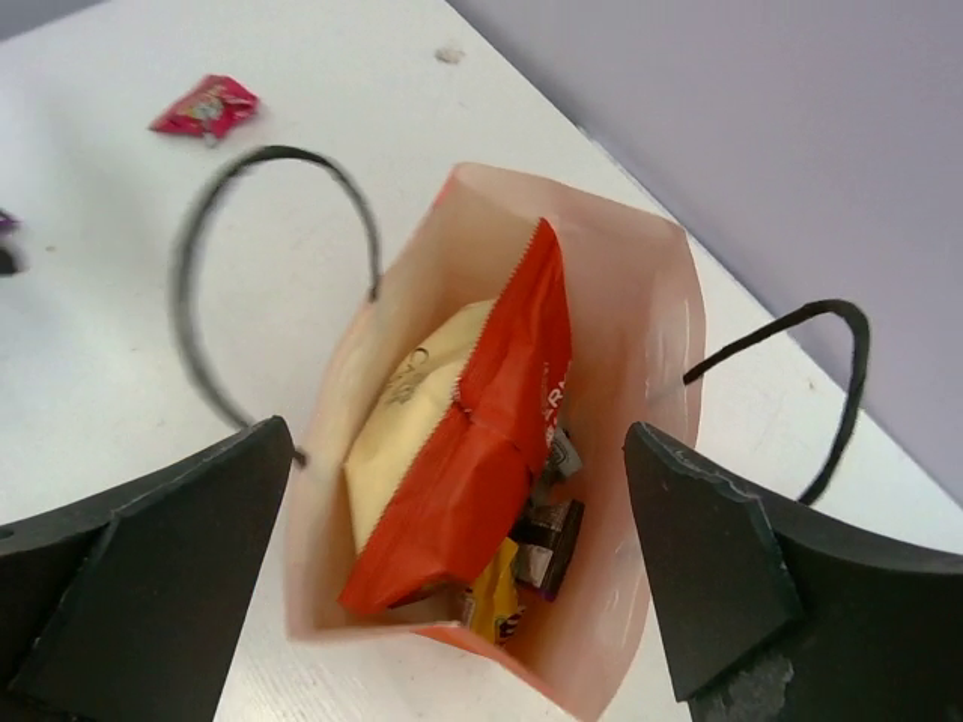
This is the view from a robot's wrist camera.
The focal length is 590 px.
**Question:** Let me know the depth of the red-orange chip bag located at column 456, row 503. I need it in metres. Roughly is fine.
**Answer:** 0.24 m.

**Question:** Gripper aimed at the red-orange chip bag, within 0.04 m?
**Answer:** No.

